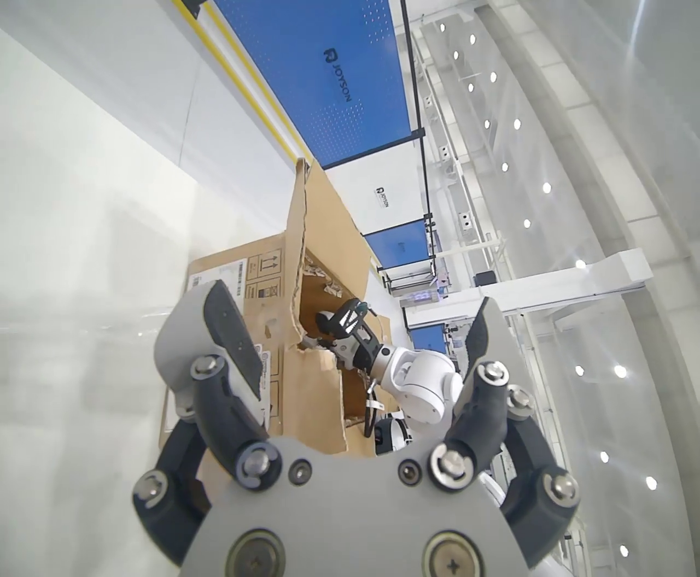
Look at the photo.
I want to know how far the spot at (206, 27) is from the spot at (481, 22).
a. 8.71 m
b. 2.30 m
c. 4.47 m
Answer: a
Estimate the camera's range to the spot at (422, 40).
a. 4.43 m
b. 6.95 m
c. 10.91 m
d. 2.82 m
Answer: b
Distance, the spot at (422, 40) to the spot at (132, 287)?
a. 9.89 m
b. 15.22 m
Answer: a
